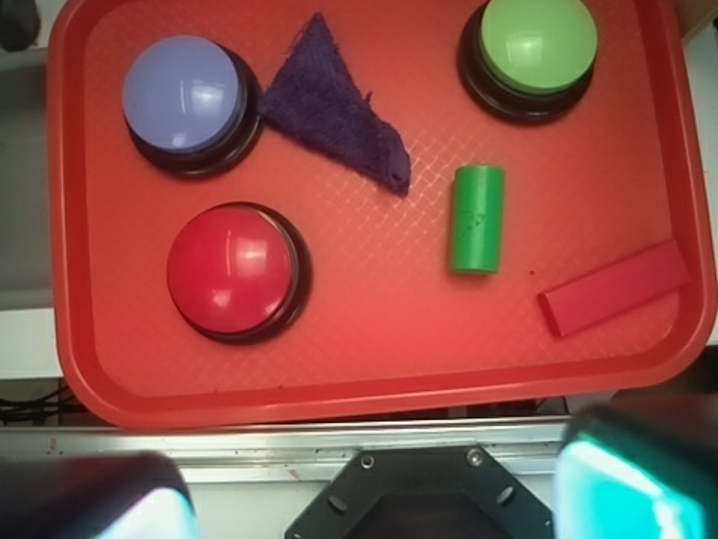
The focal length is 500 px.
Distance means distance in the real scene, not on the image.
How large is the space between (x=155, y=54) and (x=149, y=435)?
0.226m

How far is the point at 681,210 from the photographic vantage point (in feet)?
1.000

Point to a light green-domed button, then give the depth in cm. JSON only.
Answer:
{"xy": [535, 38], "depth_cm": 29.0}

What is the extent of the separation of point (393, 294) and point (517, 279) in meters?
0.078

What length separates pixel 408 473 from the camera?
25.9 centimetres

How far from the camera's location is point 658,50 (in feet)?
1.047

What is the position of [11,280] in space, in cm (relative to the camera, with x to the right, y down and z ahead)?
(-22.5, 0.6, 31.8)

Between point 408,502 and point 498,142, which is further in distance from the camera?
point 498,142

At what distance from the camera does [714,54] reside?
1.091ft

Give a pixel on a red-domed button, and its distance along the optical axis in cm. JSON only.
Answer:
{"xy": [235, 270], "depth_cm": 27.9}

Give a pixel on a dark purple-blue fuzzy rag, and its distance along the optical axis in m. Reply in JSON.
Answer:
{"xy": [334, 106], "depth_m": 0.310}

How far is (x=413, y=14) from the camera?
0.332 meters

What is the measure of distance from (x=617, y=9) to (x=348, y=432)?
1.095ft

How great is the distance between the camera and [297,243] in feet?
0.988

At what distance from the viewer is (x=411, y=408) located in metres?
0.290

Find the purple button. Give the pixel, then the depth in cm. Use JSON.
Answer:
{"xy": [187, 100], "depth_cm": 29.2}

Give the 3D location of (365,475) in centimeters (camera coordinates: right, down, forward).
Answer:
(0.3, 11.0, 26.0)

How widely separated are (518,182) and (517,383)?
4.95 inches

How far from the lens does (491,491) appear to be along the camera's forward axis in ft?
0.831

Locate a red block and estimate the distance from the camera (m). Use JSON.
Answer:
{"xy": [613, 286], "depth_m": 0.294}

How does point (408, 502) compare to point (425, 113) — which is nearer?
point (408, 502)

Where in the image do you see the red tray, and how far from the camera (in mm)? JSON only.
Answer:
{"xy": [377, 357], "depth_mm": 301}
